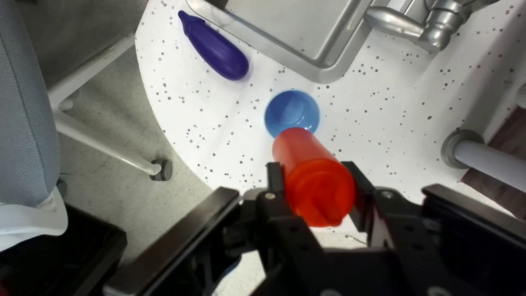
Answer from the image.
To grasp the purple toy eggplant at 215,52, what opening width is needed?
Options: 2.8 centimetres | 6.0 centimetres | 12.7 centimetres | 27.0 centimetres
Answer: 2.8 centimetres
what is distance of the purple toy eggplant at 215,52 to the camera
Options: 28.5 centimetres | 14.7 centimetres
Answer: 28.5 centimetres
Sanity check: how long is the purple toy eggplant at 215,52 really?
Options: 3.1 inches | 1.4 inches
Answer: 3.1 inches
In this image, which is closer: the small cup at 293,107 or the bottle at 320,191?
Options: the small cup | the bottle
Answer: the bottle
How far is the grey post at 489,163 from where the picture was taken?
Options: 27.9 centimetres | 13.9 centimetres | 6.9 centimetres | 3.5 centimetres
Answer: 27.9 centimetres
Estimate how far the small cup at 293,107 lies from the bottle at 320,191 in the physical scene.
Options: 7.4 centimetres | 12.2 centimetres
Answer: 12.2 centimetres
